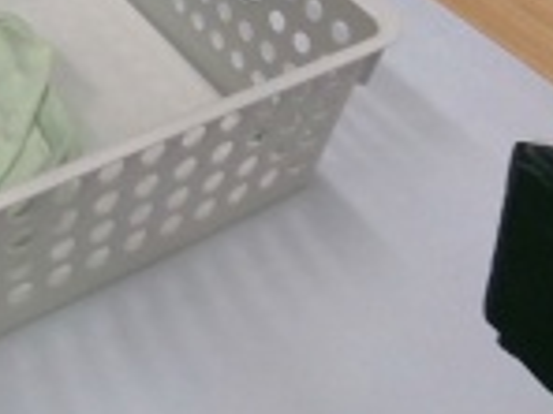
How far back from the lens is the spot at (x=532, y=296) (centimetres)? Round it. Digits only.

10

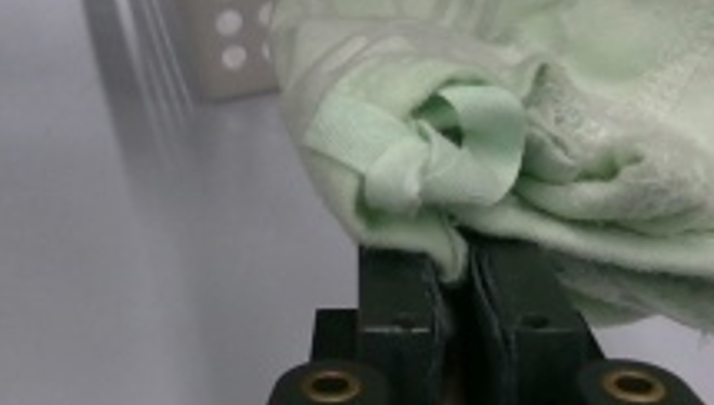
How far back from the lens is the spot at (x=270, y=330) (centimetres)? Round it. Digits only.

22

